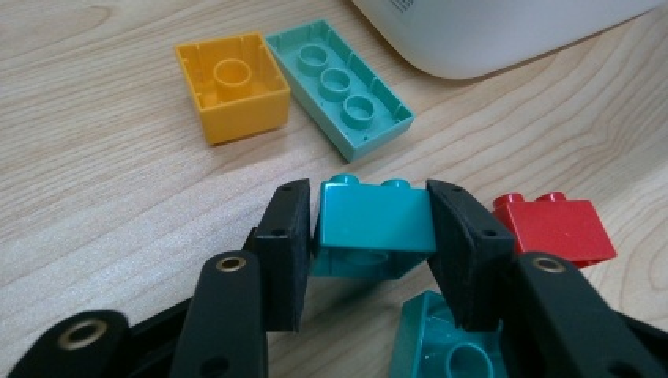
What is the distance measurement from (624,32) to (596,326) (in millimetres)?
254

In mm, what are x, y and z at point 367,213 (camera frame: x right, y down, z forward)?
(8, 6, 86)

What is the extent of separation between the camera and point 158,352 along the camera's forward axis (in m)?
0.063

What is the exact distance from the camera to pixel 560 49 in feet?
0.651

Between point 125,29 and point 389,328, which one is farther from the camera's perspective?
point 125,29

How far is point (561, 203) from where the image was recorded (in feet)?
0.346

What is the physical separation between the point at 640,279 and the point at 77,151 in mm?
218

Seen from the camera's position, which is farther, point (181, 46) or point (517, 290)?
point (181, 46)

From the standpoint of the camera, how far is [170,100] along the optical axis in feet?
0.444

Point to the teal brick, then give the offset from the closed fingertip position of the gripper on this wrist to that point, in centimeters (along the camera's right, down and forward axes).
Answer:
(374, 226), offset (0.0, 0.2, -2.9)

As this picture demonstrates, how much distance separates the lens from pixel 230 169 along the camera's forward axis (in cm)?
12.6

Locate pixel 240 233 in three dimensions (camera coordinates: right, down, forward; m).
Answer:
(-0.032, 0.015, 0.116)

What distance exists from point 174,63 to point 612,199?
7.93 inches

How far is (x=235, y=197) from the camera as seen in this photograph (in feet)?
0.398

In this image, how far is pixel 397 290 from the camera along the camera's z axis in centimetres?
11.6

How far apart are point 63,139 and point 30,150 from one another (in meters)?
0.010

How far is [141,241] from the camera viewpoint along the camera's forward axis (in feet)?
0.357
